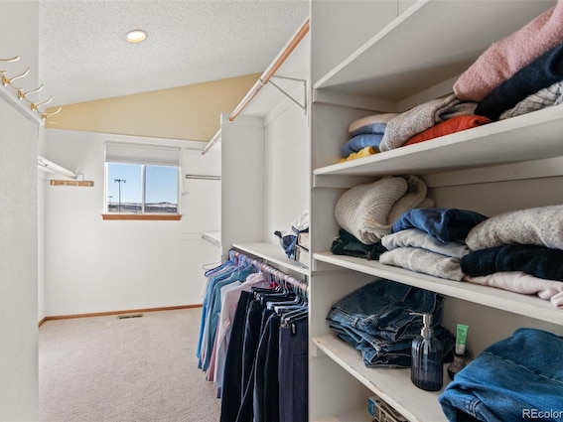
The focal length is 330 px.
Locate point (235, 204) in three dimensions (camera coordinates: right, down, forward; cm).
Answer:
(-39, -6, 274)

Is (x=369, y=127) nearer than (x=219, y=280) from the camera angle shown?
Yes

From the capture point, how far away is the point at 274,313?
1403 millimetres

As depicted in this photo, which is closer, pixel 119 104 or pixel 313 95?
pixel 313 95

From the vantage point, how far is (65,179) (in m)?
3.65

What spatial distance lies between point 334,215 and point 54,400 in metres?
2.32

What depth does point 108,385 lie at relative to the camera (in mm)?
2349

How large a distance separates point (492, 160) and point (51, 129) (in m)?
4.24

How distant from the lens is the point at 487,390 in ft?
2.17

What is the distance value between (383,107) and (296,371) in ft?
3.53

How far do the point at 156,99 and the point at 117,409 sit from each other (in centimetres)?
327

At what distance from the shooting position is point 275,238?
2646mm

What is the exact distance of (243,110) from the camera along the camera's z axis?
2.65 m

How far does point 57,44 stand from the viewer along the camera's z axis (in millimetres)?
2291

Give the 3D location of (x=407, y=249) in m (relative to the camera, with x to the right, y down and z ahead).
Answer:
(0.34, 0.10, 0.89)

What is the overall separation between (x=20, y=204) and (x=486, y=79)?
1.37 metres

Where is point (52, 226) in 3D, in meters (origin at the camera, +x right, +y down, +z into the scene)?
(-2.60, 0.18, 3.62)

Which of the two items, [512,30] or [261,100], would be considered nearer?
[512,30]

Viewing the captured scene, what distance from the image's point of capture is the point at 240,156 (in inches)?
109

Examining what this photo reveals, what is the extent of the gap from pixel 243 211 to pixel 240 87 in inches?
83.4

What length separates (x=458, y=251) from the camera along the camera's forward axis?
30.7 inches

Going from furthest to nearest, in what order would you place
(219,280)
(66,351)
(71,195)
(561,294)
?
1. (71,195)
2. (66,351)
3. (219,280)
4. (561,294)

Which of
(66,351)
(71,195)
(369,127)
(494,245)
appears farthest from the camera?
(71,195)
